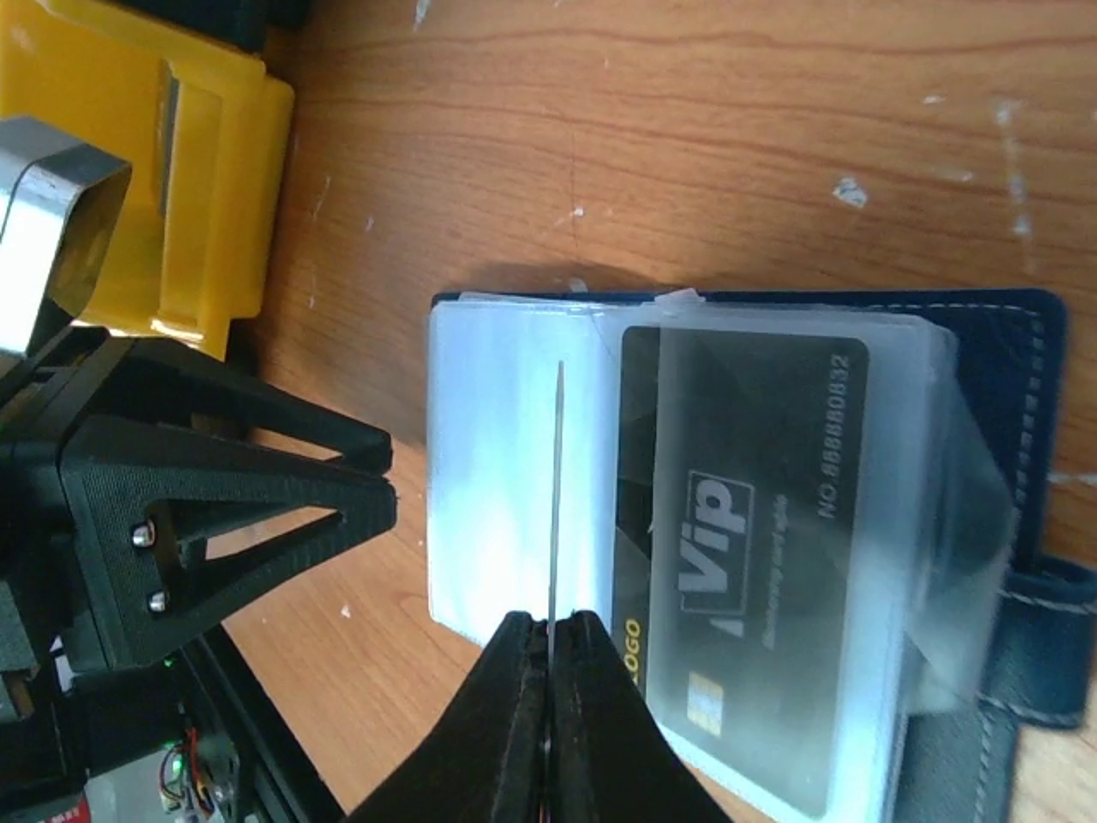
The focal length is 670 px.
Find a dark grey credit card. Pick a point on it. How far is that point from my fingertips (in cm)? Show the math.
Where the fingertips would meet: at (558, 636), depth ~ 9.6 cm
Dark grey credit card: at (756, 415), depth ~ 12.0 cm
Forward = object depth - fingertip depth = 12.0 - 9.6 = 2.4 cm
Right of the fingertips ~ 3.6 cm
Down from the fingertips ~ -3.1 cm
Distance = sqrt(forward**2 + right**2 + down**2) = sqrt(2.4**2 + 3.6**2 + (-3.1)**2) = 5.3 cm
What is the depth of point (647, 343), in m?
0.140
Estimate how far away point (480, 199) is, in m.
0.192
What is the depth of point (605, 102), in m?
0.157
